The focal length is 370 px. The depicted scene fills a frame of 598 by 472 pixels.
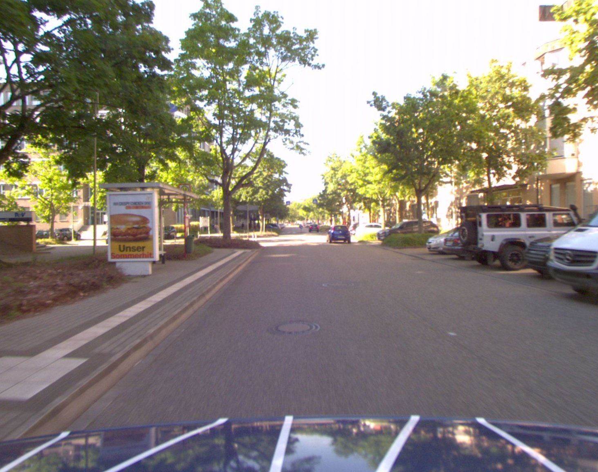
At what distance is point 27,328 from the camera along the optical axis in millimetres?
5418

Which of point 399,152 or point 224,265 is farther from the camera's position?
point 399,152

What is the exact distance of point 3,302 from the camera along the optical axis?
17.2ft

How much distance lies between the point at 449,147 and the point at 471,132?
162 cm

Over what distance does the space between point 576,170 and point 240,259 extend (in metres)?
21.9

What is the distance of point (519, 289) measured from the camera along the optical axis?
9.40 metres

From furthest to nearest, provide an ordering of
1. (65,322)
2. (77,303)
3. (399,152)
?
(399,152) > (77,303) > (65,322)

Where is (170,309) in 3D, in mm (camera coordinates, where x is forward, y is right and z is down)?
(6799, -2370, 1350)

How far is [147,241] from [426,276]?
8268 millimetres

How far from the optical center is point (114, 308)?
6776 millimetres

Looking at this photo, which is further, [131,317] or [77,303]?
[77,303]

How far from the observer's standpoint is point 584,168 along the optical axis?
23.5m

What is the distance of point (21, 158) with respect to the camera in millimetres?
15318

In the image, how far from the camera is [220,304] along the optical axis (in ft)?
26.6

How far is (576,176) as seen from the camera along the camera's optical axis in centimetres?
2411

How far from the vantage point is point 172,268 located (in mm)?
12727

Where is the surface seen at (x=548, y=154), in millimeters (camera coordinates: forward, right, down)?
(23178, 15286, -5020)

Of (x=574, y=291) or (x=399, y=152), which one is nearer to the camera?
(x=574, y=291)

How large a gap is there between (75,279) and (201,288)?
2.89 metres

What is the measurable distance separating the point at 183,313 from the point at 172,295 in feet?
5.51

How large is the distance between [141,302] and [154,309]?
0.69 m

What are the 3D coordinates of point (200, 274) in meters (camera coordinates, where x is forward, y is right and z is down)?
(11.29, -3.03, 1.17)

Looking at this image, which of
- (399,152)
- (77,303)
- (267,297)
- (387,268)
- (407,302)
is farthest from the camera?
(399,152)
